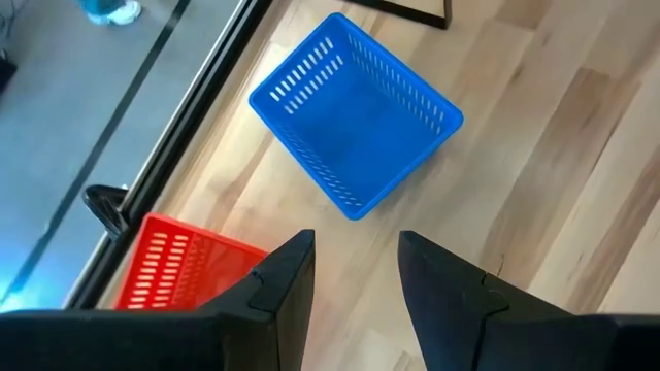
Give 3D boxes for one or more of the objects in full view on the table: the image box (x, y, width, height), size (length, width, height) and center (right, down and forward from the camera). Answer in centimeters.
1. blue plastic basket: [250, 13, 213, 207]; [15.3, 11.7, 5.4]; [1.9, -5.8, 30.1] cm

